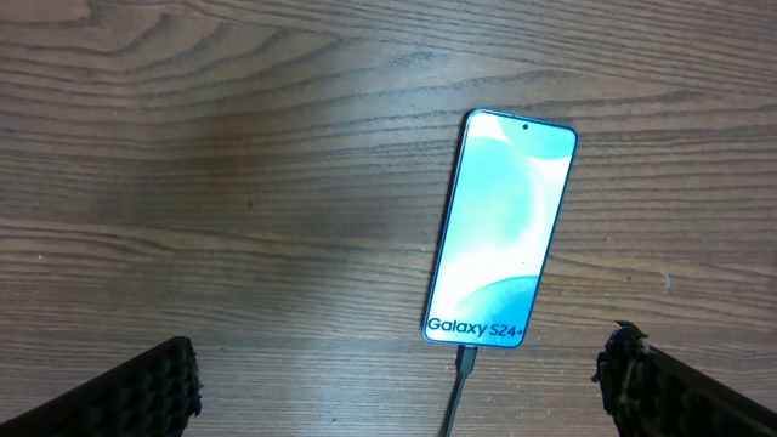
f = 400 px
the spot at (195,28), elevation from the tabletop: 0.0 cm
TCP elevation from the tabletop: 16.3 cm
